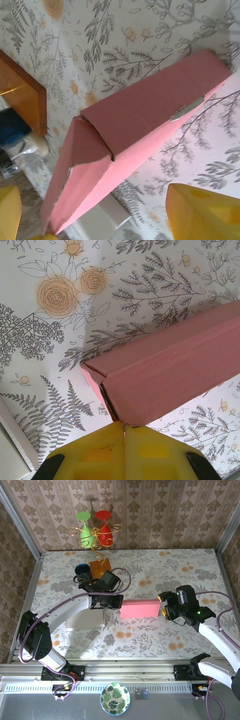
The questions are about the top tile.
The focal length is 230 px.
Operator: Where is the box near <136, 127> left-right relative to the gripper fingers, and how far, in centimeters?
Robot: right 2.2
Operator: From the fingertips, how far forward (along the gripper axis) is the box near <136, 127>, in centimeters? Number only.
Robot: 3.0
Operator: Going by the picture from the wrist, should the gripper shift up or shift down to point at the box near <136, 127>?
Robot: up
